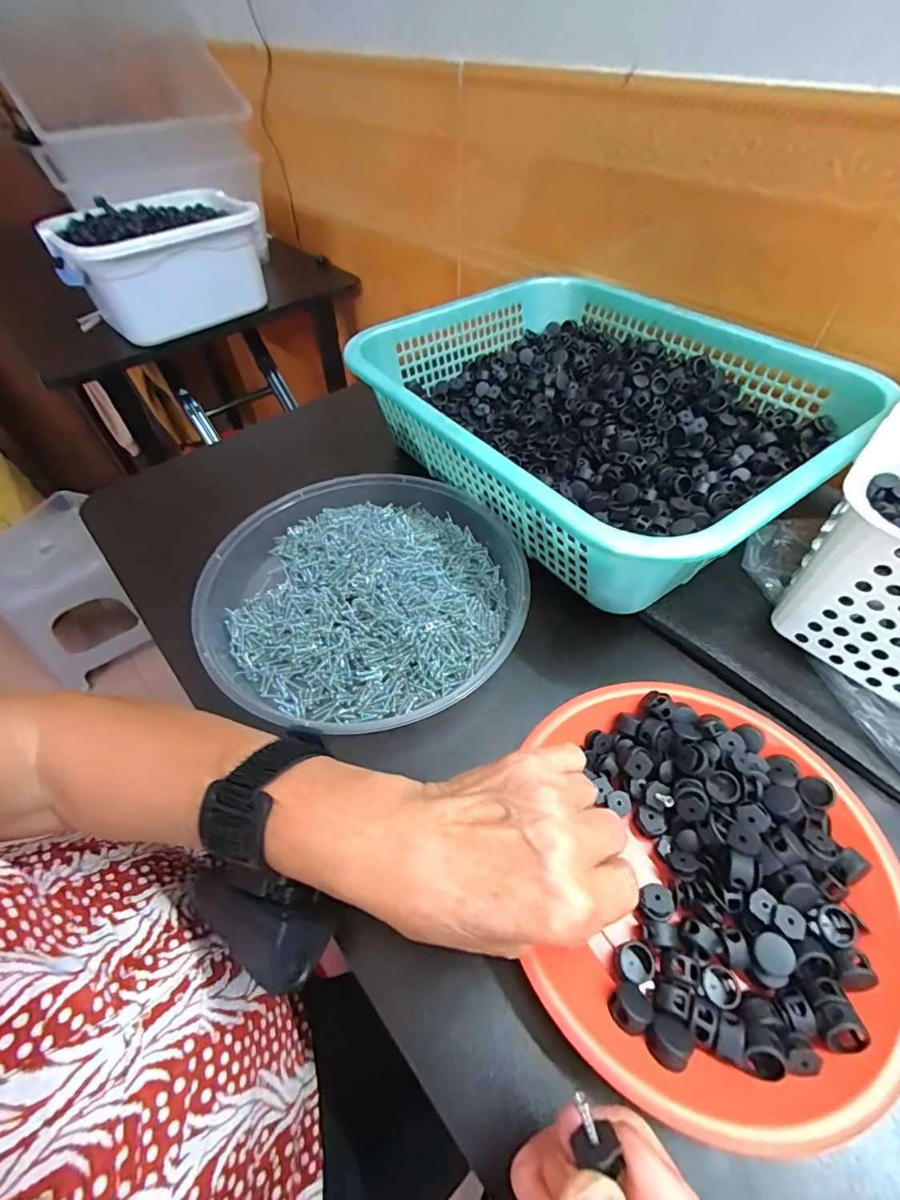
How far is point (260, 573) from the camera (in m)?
0.357
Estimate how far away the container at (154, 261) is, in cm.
74.0
